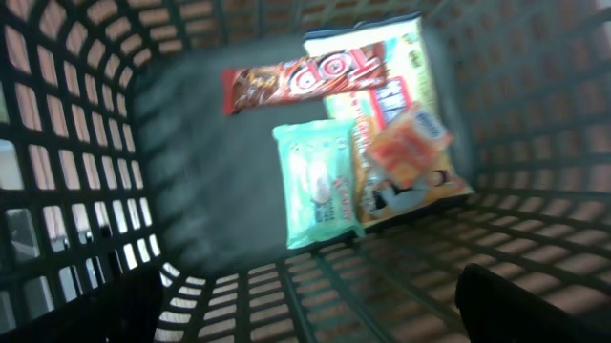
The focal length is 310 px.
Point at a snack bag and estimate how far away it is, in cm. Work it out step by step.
Position in the image: (315, 148)
Endpoints: (312, 121), (327, 239)
Size in the image = √((327 − 312)² + (239 − 121)²) = 119 px
Actual size ≈ 12.0 cm
Depth = focal length × actual size ÷ size in the image = 310 × 12.0 ÷ 119 = 31.3 cm
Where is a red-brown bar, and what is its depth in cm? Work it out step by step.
Position in the image: (347, 70)
Endpoints: (223, 92), (384, 65)
Size in the image = √((384 − 223)² + (92 − 65)²) = 163 px
Actual size ≈ 17.2 cm
Depth = focal length × actual size ÷ size in the image = 310 × 17.2 ÷ 163 = 32.7 cm
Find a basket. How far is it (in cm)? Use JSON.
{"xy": [140, 186], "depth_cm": 28.5}
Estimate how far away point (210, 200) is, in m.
0.315
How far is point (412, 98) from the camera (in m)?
0.327
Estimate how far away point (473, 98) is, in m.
0.334
